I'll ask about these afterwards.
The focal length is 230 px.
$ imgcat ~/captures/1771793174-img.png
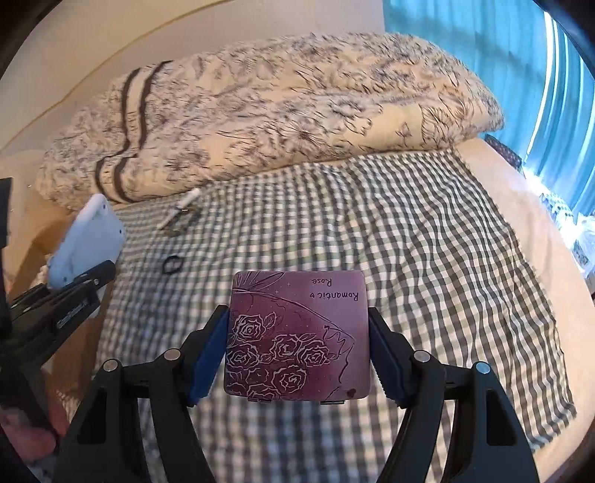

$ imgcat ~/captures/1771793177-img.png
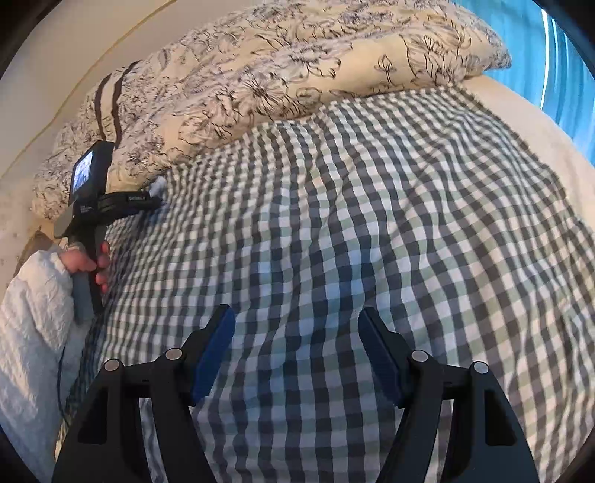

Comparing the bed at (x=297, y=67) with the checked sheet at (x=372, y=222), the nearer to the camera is the checked sheet.
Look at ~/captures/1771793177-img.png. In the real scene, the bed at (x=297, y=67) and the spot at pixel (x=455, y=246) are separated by 13 inches, point to point.
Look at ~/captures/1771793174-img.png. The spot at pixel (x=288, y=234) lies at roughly 13 inches from the camera.
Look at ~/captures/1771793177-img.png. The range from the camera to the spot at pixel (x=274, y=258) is 7 inches.
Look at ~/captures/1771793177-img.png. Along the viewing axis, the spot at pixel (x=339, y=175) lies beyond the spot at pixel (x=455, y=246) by 3 inches.
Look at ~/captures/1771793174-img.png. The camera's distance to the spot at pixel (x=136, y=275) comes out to 13 inches.
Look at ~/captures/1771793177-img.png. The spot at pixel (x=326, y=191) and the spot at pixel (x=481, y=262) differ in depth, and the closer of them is the spot at pixel (x=481, y=262).
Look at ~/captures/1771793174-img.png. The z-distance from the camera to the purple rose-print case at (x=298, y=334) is 4 inches.
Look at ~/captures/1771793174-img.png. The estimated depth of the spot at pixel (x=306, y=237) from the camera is 12 inches.
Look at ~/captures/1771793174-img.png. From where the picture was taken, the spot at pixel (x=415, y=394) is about 2 inches away.
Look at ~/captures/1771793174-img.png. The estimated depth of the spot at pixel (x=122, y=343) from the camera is 10 inches.
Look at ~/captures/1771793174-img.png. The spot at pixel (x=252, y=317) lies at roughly 4 inches from the camera.
